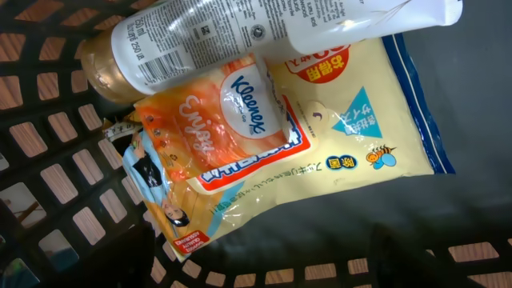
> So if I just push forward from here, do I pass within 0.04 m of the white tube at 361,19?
no
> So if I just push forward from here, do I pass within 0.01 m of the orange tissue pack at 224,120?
no
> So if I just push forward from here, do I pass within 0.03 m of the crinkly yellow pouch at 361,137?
no
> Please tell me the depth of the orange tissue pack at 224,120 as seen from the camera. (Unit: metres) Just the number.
0.135
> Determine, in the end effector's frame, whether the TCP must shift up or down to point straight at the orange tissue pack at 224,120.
up
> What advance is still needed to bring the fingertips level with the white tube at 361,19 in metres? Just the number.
0.083
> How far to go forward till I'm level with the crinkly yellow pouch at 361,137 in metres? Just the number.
0.076
